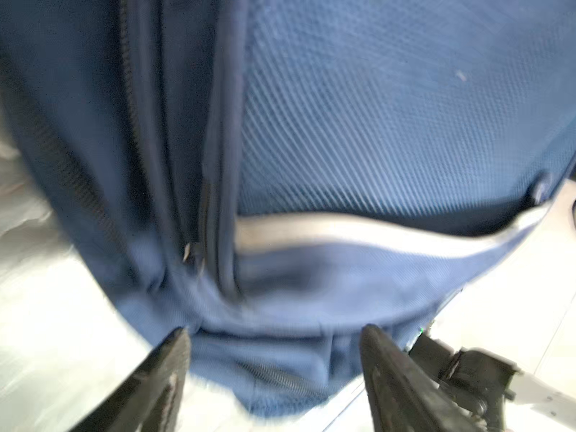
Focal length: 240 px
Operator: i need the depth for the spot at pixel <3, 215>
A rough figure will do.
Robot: About 0.09 meters.
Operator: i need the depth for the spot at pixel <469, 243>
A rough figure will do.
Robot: About 0.12 meters.
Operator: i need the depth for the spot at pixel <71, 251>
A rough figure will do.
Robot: About 0.10 meters.
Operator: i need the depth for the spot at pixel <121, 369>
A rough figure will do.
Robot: About 0.14 meters.
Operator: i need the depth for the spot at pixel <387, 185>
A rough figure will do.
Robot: About 0.08 meters.
